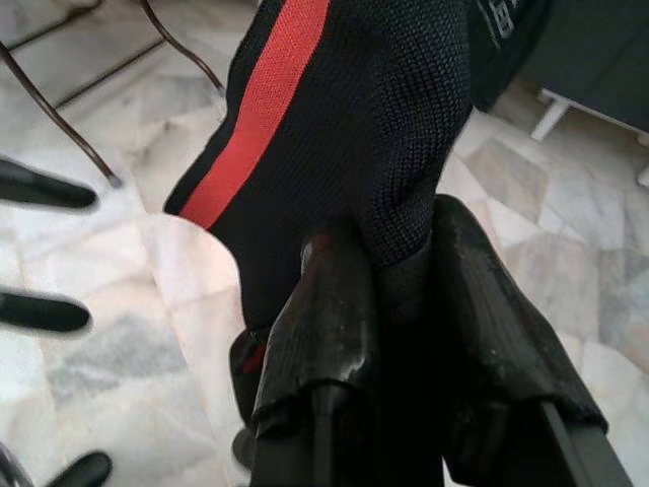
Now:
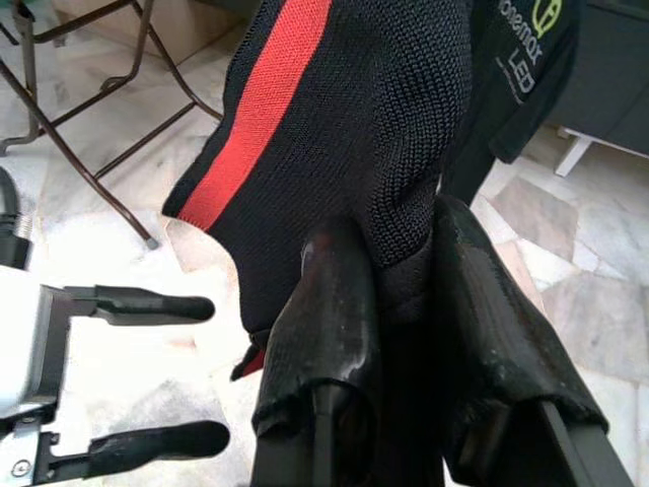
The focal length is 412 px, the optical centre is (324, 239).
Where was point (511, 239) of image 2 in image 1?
[481, 199]
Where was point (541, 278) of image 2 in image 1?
[505, 238]
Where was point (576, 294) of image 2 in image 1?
[537, 255]
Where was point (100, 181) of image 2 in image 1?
[62, 114]
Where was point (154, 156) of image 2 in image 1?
[121, 94]
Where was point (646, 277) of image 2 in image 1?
[605, 242]
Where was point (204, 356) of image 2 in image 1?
[164, 295]
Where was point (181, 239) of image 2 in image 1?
[145, 179]
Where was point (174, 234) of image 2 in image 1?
[140, 175]
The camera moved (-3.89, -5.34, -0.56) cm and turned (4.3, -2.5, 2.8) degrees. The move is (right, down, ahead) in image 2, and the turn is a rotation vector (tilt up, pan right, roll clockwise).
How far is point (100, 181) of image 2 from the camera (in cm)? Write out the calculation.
Same point in image 1: (62, 114)
Lens distortion: small
Without the rotation = (62, 114) rotated by (-4.3, 2.5, -2.8) degrees = (86, 162)
Parallax in y = 162 − 181 = -19 px
Pixels from centre = 162 − 239 = -77 px
Depth = (focal length × move down − pixels from centre × move ahead) / parallax = (412 × (-5.34) − (-77) × (-0.56)) / (-19) = (-2200.08 − 43.12) / (-19) = -2243.2 / (-19) = 118.1 cm
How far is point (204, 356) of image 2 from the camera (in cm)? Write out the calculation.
Same point in image 1: (164, 295)
Lens distortion: small
Without the rotation = (164, 295) rotated by (-4.3, 2.5, -2.8) degrees = (186, 333)
Parallax in y = 333 − 356 = -23 px
Pixels from centre = 333 − 239 = 94 px
Depth = (focal length × move down − pixels from centre × move ahead) / parallax = (412 × (-5.34) − 94 × (-0.56)) / (-23) = (-2200.08 − (-52.64)) / (-23) = -2147.44 / (-23) = 93.4 cm
